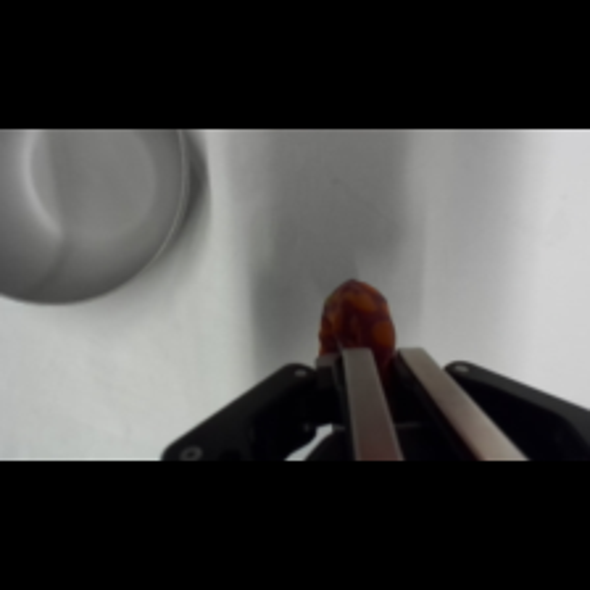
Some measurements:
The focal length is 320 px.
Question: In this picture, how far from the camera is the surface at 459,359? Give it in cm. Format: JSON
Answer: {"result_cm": 28.2}

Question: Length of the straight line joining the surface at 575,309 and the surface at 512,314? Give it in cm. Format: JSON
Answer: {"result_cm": 5.5}

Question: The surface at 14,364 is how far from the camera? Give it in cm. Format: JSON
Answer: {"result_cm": 27.2}

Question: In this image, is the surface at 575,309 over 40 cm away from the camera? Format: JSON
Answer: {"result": false}

